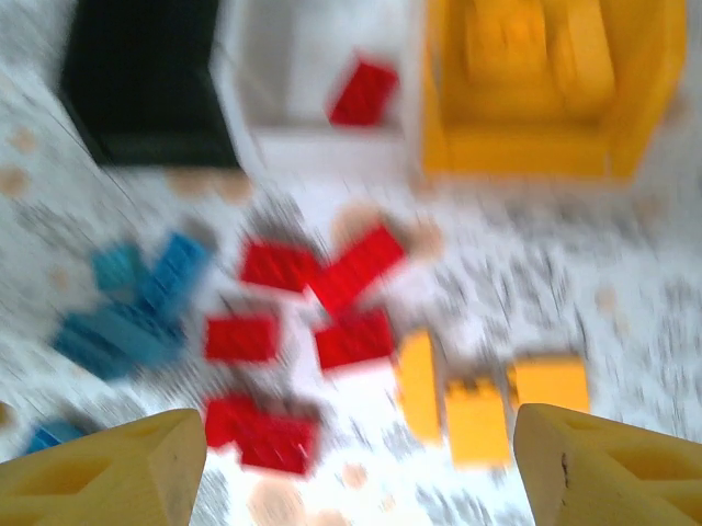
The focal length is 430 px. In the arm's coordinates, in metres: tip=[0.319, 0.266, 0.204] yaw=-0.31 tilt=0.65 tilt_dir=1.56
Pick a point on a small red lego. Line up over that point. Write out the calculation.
Small red lego: pixel (340, 284)
Spot straight below the gripper: (417, 370)
Error right in the image ≈ -0.049 m
Error up in the image ≈ 0.054 m
Image right, in the arm's axes = (cos(yaw), sin(yaw)) = (cos(-0.31), sin(-0.31)) = (0.952, -0.305)
Image up, in the arm's axes = (-sin(yaw), cos(yaw)) = (0.305, 0.952)
Move = error right × image right + error up × image up = -0.049 × (0.952, -0.305) + 0.054 × (0.305, 0.952) = (-0.030, 0.066) m
Goal = tip + move = (0.319, 0.266) + (-0.030, 0.066) = (0.289, 0.332) m
Length of the move = √((-0.030)² + 0.066²) = 0.072 m
Lined up to begin with (within 0.02 m)? 0.072 ≥ 0.02, so no
